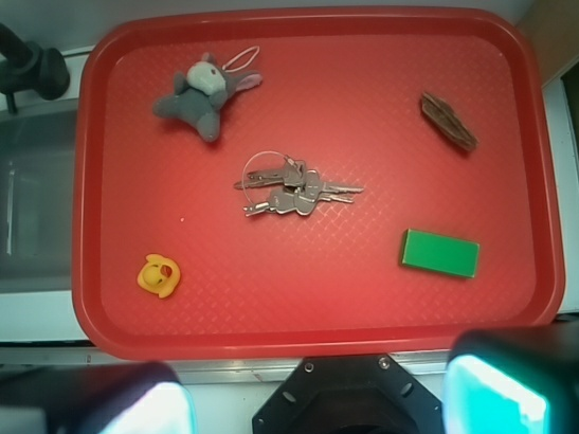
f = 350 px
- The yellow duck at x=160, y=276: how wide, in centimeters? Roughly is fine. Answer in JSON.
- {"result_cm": 3}
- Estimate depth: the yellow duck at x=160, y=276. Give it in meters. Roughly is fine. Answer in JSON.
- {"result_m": 0.28}
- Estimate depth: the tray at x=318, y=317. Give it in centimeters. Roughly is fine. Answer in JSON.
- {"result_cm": 29}
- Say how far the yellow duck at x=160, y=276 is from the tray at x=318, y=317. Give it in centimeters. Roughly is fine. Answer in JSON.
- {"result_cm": 13}
